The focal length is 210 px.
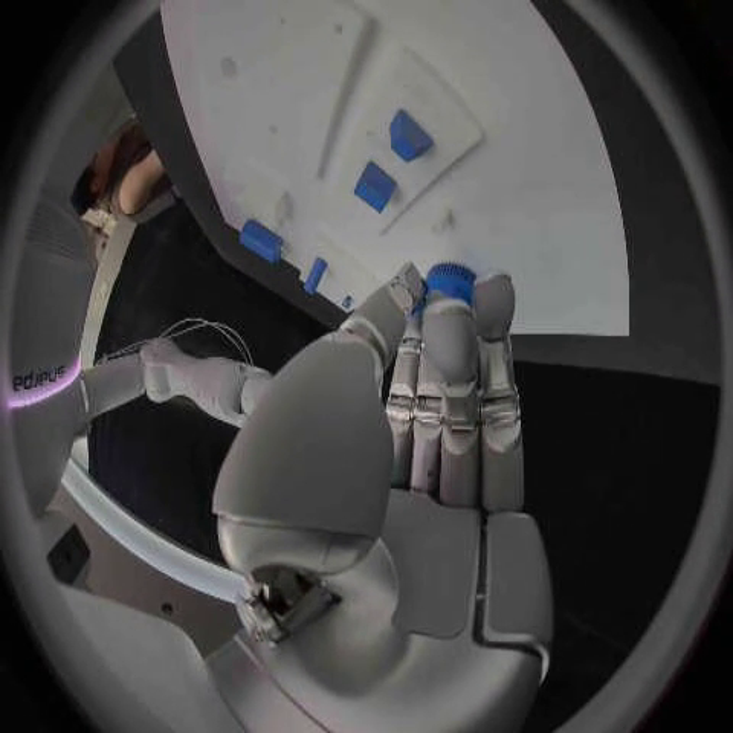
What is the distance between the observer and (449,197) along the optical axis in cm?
11.2

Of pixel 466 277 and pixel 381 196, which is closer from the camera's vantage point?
pixel 381 196

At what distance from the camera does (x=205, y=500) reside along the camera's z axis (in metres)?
0.912

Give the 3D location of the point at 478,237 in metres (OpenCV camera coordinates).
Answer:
(0.079, -0.076, 0.127)

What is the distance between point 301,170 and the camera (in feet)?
0.435

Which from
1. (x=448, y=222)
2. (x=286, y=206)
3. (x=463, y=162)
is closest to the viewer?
(x=463, y=162)

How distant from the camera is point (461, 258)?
0.507 feet

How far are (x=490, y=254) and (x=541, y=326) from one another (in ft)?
0.291

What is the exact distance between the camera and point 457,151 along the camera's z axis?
0.078 metres

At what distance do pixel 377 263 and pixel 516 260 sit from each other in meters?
0.143

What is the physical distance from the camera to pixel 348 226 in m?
0.185

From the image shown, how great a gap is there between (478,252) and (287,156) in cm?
16.4

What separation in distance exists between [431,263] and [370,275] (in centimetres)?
9.1

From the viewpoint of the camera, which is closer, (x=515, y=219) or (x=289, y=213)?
(x=515, y=219)

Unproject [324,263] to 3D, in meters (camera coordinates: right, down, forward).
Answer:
(-0.058, -0.106, 0.244)

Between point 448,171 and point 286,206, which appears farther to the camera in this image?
point 286,206

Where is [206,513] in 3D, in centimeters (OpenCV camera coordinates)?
(-106.9, 77.0, 95.4)

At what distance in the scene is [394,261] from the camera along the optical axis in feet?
0.670

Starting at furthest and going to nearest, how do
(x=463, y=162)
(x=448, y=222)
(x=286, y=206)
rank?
(x=286, y=206)
(x=448, y=222)
(x=463, y=162)

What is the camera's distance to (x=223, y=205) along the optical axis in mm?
230

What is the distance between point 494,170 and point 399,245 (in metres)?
0.107

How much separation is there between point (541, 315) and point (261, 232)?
1.151 feet

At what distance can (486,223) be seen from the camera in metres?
0.114
